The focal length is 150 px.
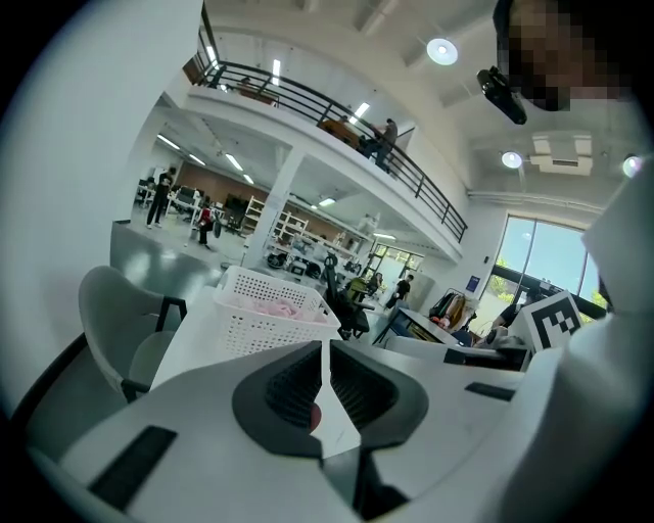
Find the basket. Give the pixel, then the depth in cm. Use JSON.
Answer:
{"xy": [272, 325], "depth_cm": 34.8}

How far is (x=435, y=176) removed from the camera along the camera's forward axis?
3.380 m

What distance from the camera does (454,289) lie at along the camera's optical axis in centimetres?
385.5

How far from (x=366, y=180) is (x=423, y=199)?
179.4 cm

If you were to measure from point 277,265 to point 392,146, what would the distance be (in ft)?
11.209

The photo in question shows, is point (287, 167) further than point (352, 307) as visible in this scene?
Yes

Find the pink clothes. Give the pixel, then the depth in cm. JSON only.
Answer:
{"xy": [272, 304], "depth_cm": 53.0}

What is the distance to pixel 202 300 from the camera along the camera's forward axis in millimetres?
536

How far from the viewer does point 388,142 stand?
2.642 meters

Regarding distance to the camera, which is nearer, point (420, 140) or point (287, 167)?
point (287, 167)

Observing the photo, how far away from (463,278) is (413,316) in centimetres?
339.0

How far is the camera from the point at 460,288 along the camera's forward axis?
3.710 metres

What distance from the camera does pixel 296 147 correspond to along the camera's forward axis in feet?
7.104

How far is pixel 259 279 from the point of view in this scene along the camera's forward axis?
542 mm

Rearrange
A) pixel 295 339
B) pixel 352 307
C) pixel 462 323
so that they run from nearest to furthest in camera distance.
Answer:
1. pixel 295 339
2. pixel 352 307
3. pixel 462 323

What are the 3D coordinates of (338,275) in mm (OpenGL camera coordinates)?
(259, -250, -3163)

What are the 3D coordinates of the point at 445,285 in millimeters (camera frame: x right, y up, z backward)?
(3754, -706, -4168)

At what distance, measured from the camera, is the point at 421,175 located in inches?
122.75

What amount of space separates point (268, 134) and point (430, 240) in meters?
4.152
